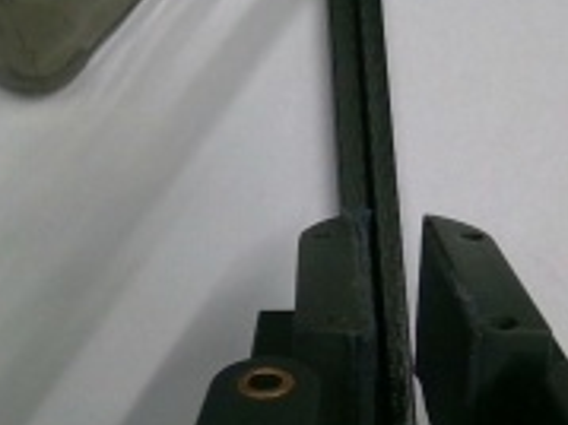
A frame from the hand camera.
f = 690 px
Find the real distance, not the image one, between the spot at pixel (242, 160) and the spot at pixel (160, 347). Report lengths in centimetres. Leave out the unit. 4.1
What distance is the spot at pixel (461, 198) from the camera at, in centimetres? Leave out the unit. 13.9
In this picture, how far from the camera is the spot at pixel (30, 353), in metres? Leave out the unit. 0.122
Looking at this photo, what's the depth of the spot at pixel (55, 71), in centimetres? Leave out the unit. 14.1
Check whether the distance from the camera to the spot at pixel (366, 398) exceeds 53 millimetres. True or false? true
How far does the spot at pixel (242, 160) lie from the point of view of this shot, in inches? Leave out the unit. 5.6
